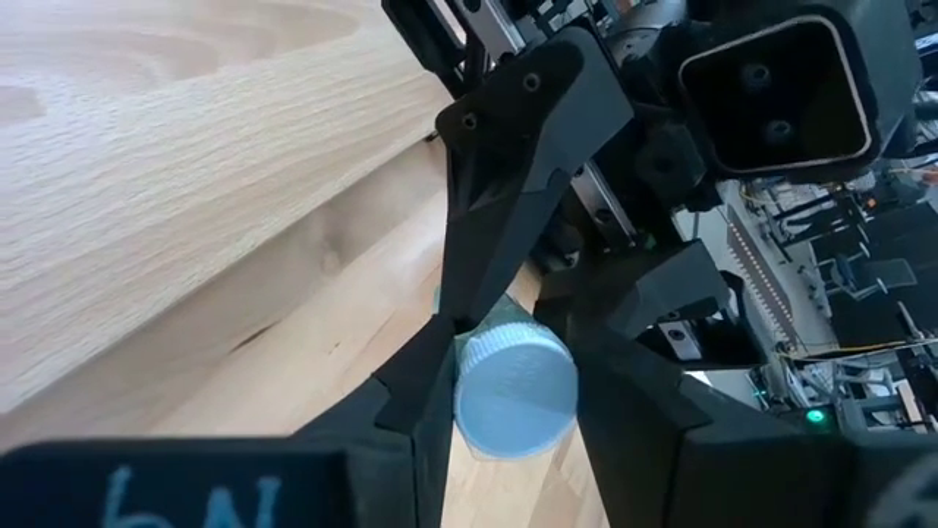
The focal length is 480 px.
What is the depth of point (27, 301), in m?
0.17
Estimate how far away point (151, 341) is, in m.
0.23
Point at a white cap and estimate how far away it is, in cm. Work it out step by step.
Location: (516, 386)
Opposite edges: (515, 323), (515, 458)
Size in the image = 458 - 323 = 135 px
Real size ≈ 2.7 cm
Depth = focal length · real size / size in the image = 480 · 2.7 / 135 = 9.6 cm
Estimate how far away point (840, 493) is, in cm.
3.7
